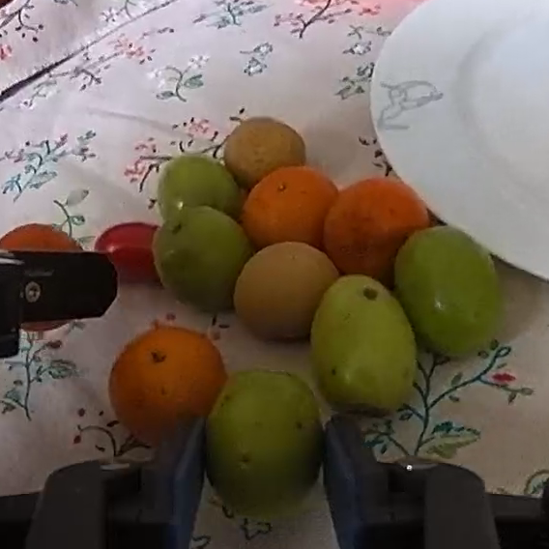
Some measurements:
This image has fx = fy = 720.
### With x counting up from the image's left edge, would assigning the orange at [169, 373]'s x to the smooth green fruit at [448, 281] by mistake give an x that is too large or too small?
too small

### Scanning the photo from the right edge inward, does the orange at [169, 373] show up earlier than the smooth green fruit at [448, 281]?
no

